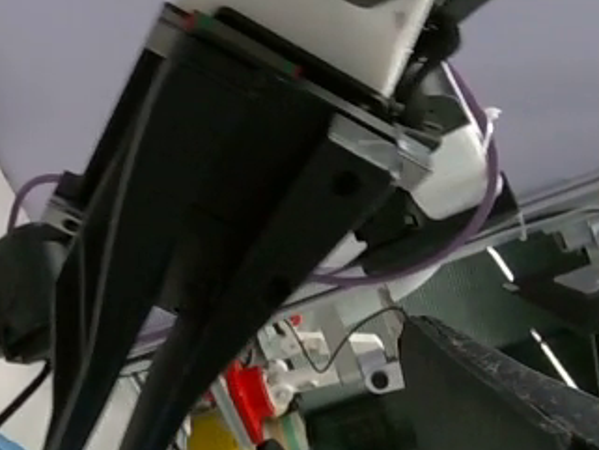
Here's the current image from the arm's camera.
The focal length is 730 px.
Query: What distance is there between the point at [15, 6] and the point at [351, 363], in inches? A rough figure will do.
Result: Measured in 3D, the distance from the point at [15, 6] to the point at [351, 363] is 23 inches.
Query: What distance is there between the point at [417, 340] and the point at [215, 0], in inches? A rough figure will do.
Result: Measured in 3D, the distance from the point at [417, 340] to the point at [215, 0] is 4 inches.
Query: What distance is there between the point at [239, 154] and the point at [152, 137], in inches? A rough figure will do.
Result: Measured in 3D, the distance from the point at [239, 154] to the point at [152, 137] is 1 inch.
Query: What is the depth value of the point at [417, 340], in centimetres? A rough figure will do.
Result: Seen from the camera, the point at [417, 340] lies at a depth of 14 centimetres.
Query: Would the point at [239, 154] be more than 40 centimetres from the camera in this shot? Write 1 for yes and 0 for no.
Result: 0
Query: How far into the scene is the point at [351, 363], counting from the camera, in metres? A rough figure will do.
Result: The camera sees the point at [351, 363] at a depth of 0.97 metres.
